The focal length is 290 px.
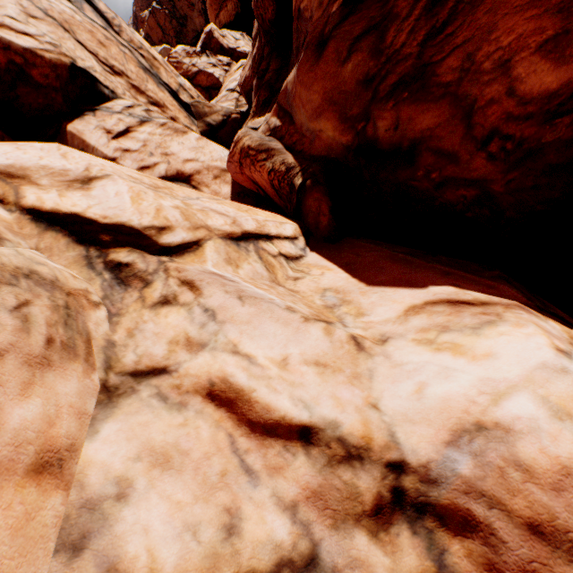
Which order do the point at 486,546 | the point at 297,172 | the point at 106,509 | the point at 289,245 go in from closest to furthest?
the point at 486,546, the point at 106,509, the point at 289,245, the point at 297,172

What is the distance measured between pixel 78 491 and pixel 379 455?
10.9 ft

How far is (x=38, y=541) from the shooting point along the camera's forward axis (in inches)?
102

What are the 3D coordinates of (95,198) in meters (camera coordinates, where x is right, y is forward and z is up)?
(-4.76, 7.13, 2.20)

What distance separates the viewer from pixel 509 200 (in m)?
6.17

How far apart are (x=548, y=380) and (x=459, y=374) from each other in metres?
0.83

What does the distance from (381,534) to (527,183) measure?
22.5 feet

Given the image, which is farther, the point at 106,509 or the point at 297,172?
the point at 297,172

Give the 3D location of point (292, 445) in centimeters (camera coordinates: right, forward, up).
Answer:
(7, 351, -195)

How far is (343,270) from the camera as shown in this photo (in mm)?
6789

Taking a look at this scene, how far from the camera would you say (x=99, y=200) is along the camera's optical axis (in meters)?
7.12

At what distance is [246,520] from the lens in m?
2.96

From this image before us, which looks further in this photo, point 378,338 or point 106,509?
point 378,338

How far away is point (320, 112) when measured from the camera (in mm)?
8195

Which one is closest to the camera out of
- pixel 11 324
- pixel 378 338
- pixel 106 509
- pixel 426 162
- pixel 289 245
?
pixel 106 509

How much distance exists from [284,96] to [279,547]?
1171cm

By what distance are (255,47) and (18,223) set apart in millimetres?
19654

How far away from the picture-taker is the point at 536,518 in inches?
101

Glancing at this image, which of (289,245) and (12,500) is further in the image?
(289,245)

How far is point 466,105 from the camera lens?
215 inches

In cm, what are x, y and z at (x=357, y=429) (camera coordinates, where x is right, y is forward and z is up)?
(89, 357, -178)

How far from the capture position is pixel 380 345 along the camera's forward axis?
445cm

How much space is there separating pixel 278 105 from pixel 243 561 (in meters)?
12.0
